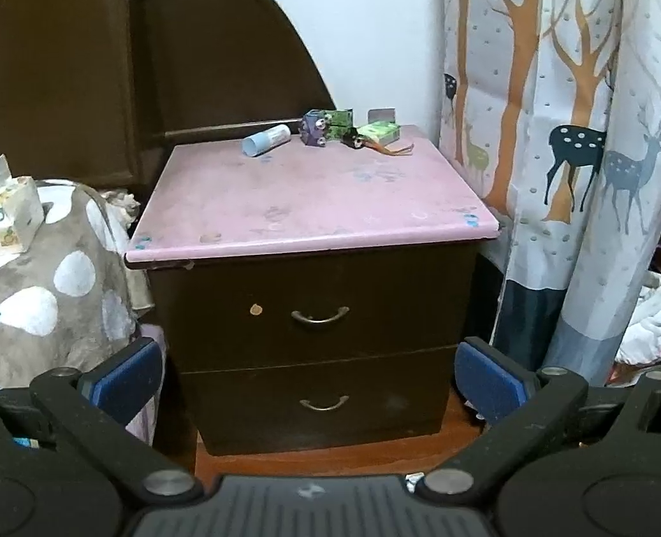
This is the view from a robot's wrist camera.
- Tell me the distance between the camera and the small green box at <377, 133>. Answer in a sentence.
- The distance from the camera to the small green box at <377, 133> is 0.808 meters.
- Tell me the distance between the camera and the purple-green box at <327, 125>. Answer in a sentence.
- The distance from the camera to the purple-green box at <327, 125> is 0.831 meters.
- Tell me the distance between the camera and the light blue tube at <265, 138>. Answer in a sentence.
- The distance from the camera to the light blue tube at <265, 138> is 0.793 meters.
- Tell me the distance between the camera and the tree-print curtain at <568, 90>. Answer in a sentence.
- The distance from the camera to the tree-print curtain at <568, 90> is 0.474 meters.
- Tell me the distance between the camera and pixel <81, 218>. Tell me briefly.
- The distance from the camera to pixel <81, 218> is 0.598 meters.
